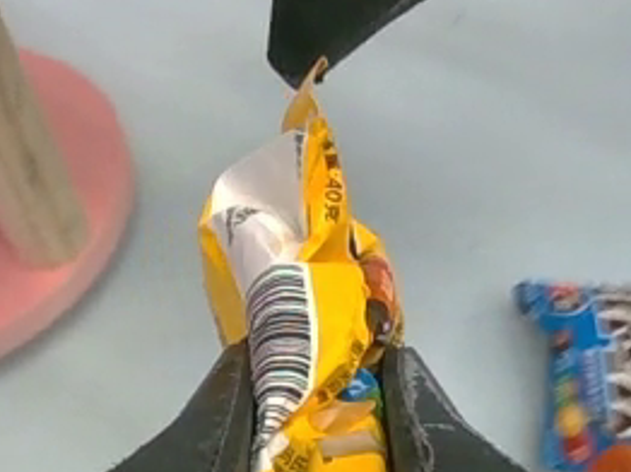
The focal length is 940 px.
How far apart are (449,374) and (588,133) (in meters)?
0.144

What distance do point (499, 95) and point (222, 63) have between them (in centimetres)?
13.8

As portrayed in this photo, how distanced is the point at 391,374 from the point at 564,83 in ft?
1.154

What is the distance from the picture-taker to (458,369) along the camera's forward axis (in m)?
0.356

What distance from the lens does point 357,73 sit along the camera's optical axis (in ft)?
1.528

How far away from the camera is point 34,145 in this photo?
324mm

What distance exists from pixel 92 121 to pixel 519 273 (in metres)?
0.194

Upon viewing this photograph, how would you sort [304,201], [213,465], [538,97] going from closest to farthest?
[213,465], [304,201], [538,97]

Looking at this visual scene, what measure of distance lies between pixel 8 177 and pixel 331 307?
218mm

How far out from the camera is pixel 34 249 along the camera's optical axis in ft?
1.168

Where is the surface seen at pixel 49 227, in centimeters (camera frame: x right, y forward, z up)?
(-9.8, 35.0, 0.3)

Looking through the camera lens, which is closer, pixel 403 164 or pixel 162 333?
pixel 162 333

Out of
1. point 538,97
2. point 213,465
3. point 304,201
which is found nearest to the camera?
point 213,465

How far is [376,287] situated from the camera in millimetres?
147

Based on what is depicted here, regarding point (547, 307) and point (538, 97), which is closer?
point (547, 307)

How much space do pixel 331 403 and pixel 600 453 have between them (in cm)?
20.3

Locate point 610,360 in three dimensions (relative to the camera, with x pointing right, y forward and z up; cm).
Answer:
(10.0, 31.6, -4.2)

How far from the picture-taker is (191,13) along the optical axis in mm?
503

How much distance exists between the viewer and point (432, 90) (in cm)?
45.4

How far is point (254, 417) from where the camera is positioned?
0.399ft

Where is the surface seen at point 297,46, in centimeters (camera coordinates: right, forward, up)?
(-0.4, 22.8, 4.5)

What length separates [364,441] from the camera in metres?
0.117
